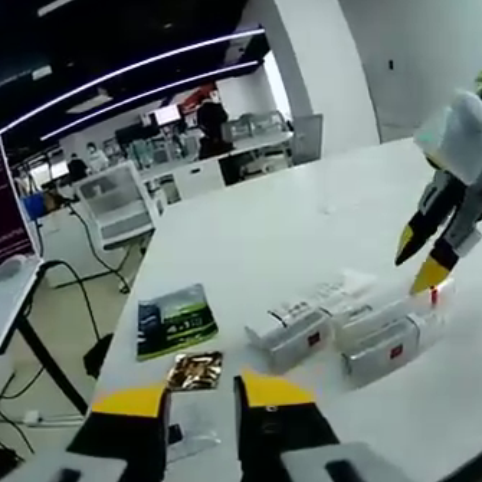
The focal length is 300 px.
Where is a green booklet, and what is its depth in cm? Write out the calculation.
Position in the image: (174, 321)
Edge pixels: (139, 332), (210, 309)
Span in the image = √((210 - 139)² + (332 - 309)²) = 75 px
True span ≈ 11.5 cm
Distance = focal length × true span / span in the image = 300 × 11.5 / 75 = 46.0 cm
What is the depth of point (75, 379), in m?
1.55
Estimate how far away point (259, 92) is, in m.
5.21
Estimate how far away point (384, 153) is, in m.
1.00
